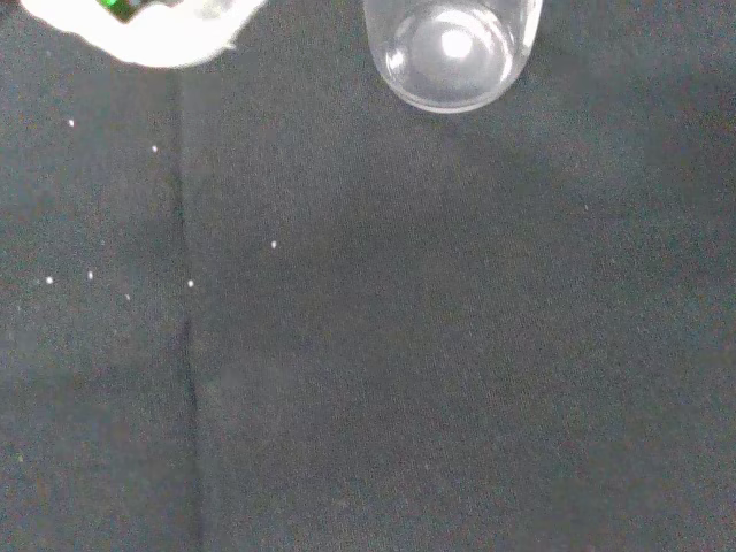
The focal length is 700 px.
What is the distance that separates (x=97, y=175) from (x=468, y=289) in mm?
120

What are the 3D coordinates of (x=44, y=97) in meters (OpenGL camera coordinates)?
(-0.107, 0.059, -0.231)

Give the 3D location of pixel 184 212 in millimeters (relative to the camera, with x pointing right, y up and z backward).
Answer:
(-56, 20, -213)

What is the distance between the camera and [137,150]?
0.222 metres

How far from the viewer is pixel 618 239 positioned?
0.655ft

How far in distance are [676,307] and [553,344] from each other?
0.035 meters

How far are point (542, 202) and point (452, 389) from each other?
0.201 feet

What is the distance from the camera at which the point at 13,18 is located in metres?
0.244

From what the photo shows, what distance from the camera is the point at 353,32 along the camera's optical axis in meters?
0.232

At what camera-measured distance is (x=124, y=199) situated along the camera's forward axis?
0.707ft

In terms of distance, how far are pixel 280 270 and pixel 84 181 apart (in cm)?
7.0

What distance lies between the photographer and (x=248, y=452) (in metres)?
0.186

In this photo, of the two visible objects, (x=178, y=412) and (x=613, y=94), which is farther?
(x=613, y=94)

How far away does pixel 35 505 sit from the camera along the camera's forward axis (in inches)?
7.28

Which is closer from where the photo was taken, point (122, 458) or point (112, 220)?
point (122, 458)

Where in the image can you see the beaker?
(453, 52)

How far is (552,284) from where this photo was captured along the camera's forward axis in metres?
0.196
